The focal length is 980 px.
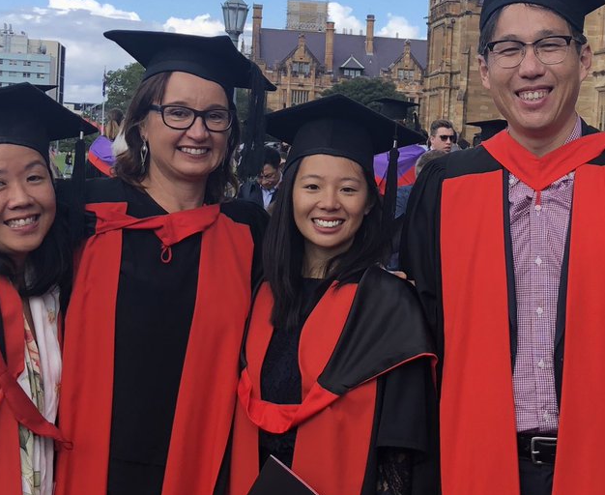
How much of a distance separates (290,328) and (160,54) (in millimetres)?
974

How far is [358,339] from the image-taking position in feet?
8.94

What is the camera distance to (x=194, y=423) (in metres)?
2.85

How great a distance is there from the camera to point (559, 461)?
2.60 metres

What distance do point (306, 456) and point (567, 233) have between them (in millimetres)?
965

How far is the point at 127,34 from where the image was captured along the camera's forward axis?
3.20m

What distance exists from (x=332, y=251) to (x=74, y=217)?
0.77m

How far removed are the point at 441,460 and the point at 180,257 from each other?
972 mm

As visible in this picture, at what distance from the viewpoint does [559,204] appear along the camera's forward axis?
2768 mm

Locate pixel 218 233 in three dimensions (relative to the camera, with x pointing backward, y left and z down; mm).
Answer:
(-3049, 253, -42)

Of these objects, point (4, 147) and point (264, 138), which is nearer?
point (4, 147)

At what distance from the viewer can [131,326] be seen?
2892 millimetres

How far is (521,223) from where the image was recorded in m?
2.80

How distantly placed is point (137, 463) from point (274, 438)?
15.7 inches

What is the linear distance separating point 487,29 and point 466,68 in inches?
2200

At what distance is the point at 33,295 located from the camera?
2880 millimetres

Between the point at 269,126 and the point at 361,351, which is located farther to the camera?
the point at 269,126

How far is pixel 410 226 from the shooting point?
3030 millimetres

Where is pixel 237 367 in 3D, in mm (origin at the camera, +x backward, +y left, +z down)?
(-2918, 191, 356)

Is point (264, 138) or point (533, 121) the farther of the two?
point (264, 138)

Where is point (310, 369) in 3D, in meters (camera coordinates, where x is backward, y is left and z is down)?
(-2.75, -0.02, 0.34)
